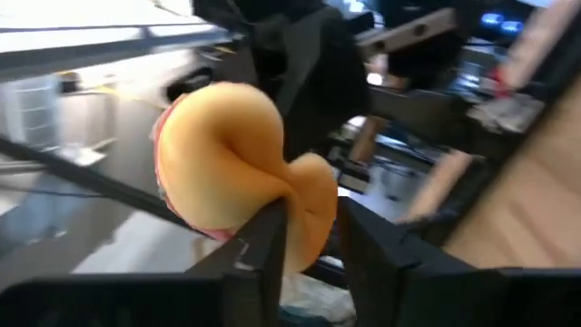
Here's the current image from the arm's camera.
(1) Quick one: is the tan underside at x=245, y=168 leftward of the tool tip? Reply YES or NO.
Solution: YES
